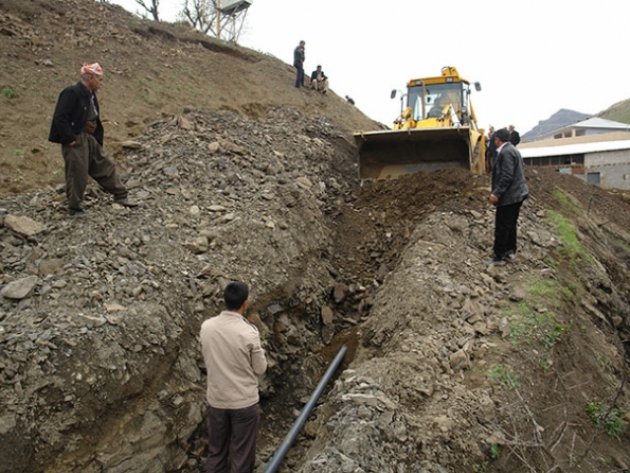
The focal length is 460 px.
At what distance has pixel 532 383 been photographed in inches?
169

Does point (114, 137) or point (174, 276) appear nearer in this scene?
point (174, 276)

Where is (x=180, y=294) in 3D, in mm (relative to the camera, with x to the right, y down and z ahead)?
(-1372, 588, 4750)

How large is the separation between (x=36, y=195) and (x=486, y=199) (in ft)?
20.3

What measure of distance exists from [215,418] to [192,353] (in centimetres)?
108

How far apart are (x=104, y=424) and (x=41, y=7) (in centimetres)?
1018

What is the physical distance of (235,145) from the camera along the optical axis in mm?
7561

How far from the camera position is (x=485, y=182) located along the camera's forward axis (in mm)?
7548

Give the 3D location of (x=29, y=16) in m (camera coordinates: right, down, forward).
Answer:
(-5.98, -4.59, 9.76)

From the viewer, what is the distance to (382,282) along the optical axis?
20.9 feet

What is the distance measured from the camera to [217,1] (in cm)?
2002

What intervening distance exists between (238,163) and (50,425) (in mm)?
4498

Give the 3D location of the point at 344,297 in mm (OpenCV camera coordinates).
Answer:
(404, 829, 6325)

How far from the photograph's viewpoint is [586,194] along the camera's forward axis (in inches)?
450

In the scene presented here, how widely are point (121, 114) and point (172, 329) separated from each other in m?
5.08

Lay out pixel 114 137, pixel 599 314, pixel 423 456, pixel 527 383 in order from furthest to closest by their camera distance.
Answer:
pixel 114 137
pixel 599 314
pixel 527 383
pixel 423 456

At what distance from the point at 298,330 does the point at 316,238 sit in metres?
1.61

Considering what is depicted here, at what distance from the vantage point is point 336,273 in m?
6.64

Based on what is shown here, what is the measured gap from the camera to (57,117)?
4.79 metres

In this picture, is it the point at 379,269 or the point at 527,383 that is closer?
the point at 527,383

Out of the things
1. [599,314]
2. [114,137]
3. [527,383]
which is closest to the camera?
[527,383]

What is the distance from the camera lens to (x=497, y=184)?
5.58m
